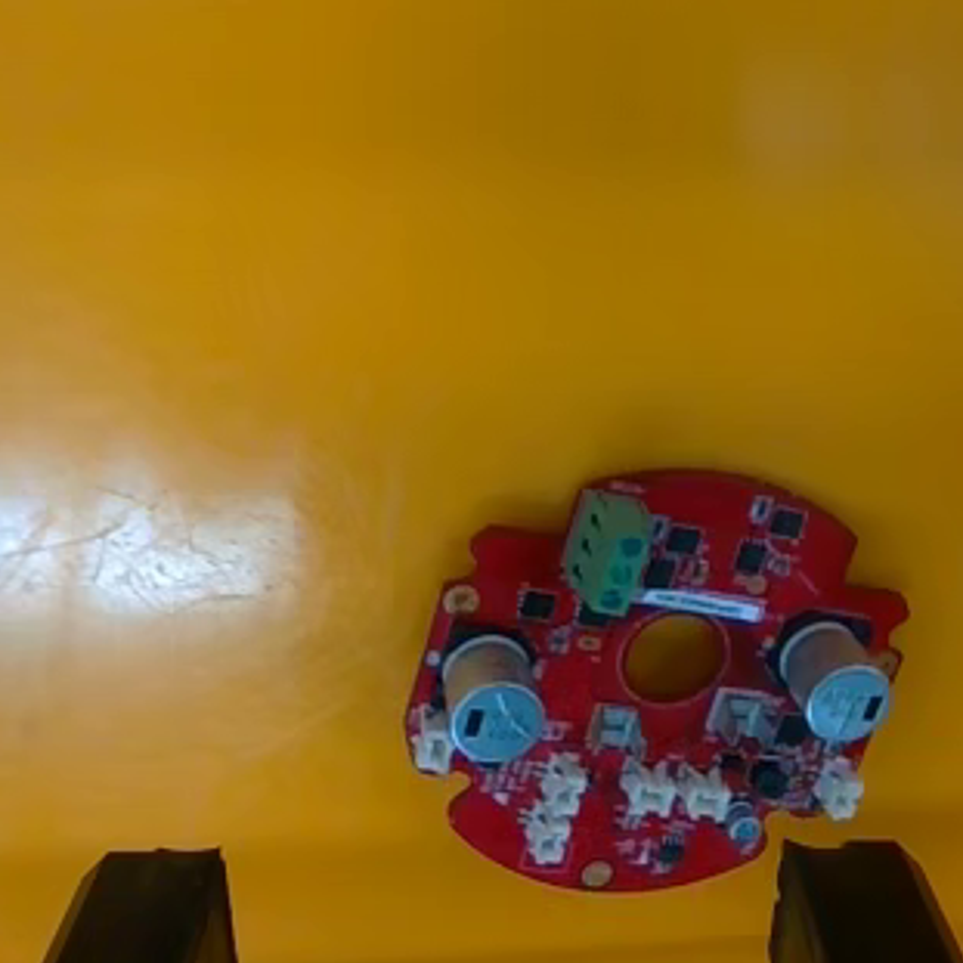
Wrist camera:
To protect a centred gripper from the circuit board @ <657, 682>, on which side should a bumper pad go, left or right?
right
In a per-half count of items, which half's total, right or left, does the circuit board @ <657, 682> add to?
right
